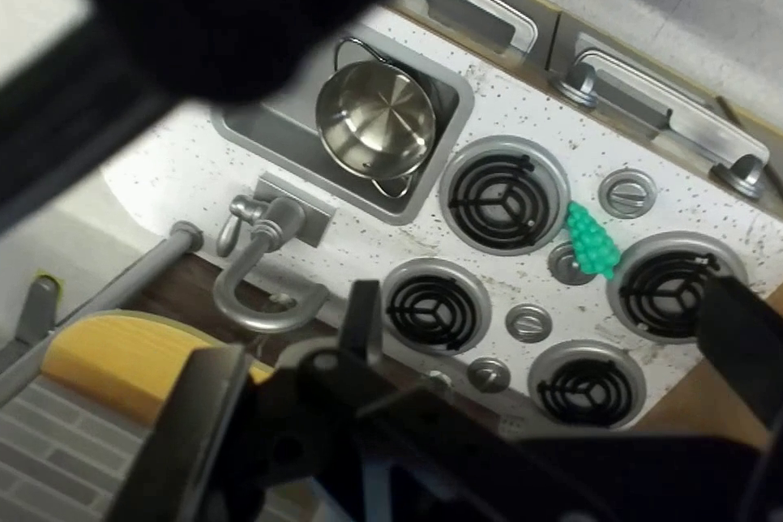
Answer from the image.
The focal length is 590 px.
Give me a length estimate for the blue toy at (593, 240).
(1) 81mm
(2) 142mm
1
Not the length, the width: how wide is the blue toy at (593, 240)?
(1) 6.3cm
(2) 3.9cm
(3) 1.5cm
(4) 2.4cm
2
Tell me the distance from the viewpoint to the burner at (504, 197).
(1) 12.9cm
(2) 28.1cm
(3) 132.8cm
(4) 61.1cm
4
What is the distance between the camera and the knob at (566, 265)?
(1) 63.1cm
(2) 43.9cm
1
